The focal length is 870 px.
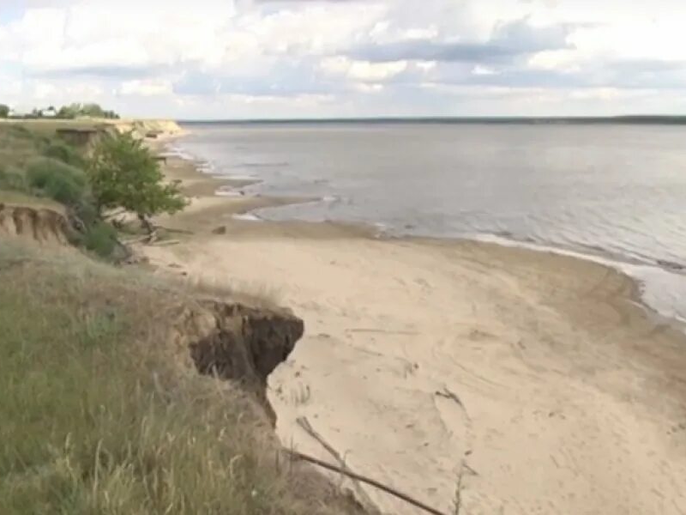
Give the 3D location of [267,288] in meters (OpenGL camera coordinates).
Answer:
(-1.51, -0.63, -17.53)

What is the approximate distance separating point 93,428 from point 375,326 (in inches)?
458

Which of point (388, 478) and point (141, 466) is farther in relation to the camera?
point (388, 478)

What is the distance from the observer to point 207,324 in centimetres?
861

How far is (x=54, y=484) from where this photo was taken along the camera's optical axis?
424 centimetres

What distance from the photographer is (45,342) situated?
670 centimetres

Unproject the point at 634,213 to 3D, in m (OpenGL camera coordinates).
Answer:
(12.92, 1.95, -38.82)

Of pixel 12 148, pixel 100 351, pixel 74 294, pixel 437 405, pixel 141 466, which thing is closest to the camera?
pixel 141 466

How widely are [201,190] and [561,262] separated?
25.0 m

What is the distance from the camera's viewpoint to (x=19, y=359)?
620 centimetres

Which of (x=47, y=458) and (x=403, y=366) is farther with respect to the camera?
(x=403, y=366)

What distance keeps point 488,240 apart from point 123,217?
1236cm

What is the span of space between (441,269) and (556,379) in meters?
9.63

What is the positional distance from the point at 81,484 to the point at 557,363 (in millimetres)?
12019

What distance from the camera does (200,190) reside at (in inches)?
1820

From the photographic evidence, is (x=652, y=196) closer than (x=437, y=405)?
No

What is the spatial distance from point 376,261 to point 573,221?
14959 millimetres

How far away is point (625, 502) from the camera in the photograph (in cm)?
993

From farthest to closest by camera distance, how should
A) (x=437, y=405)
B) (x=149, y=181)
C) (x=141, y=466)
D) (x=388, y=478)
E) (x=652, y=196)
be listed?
1. (x=652, y=196)
2. (x=149, y=181)
3. (x=437, y=405)
4. (x=388, y=478)
5. (x=141, y=466)

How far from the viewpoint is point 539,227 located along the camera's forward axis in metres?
34.6

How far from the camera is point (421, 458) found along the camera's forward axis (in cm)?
1047

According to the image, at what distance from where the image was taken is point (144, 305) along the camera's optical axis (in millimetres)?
8110

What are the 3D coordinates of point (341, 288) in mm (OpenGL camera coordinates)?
(-30, -708, -19767)
